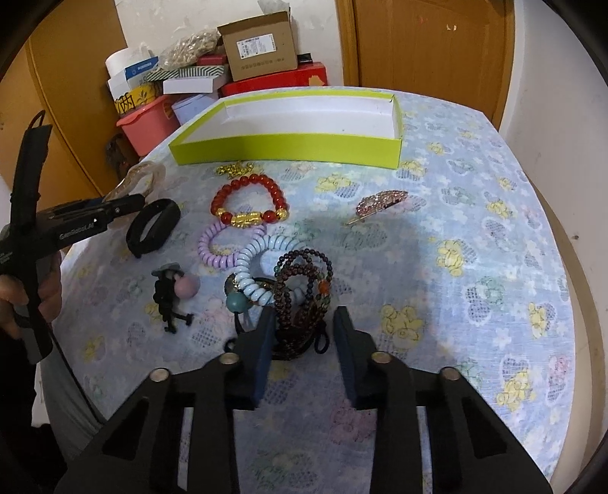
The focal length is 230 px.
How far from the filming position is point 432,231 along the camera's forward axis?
6.07 inches

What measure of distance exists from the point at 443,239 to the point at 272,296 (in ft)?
0.412

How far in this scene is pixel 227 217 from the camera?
0.553 ft

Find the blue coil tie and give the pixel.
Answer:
(258, 266)

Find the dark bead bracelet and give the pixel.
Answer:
(304, 289)

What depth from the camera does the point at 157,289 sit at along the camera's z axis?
0.458 ft

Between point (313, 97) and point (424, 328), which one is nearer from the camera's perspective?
point (424, 328)

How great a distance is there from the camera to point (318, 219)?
174mm

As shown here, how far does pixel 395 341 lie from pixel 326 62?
106.0 centimetres

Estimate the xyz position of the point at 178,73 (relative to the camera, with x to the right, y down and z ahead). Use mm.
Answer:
(-443, -646, 555)

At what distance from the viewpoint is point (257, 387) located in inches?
2.67

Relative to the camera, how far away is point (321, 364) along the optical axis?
11.6cm

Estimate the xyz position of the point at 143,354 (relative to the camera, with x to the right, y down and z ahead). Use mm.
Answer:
(-113, 71, 127)

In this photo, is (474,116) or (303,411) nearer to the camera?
(303,411)

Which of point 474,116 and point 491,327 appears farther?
point 474,116

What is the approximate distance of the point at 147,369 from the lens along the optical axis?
120 millimetres

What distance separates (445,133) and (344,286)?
265 millimetres

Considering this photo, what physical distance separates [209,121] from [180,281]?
288 mm

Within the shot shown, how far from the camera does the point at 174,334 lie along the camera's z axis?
13.4 cm
